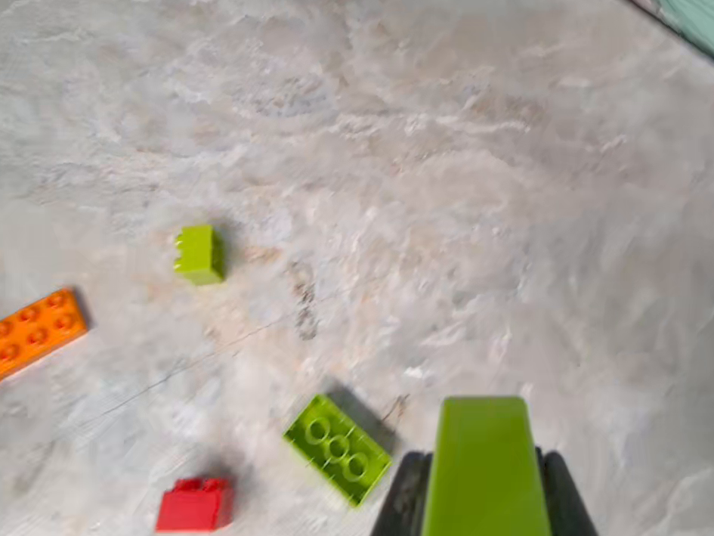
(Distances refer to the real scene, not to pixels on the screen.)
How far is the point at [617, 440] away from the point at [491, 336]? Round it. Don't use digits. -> twelve centimetres
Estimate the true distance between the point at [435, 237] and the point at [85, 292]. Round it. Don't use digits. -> twenty-five centimetres
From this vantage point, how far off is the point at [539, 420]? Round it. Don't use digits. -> thirty-seven centimetres
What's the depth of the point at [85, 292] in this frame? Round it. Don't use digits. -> forty-one centimetres
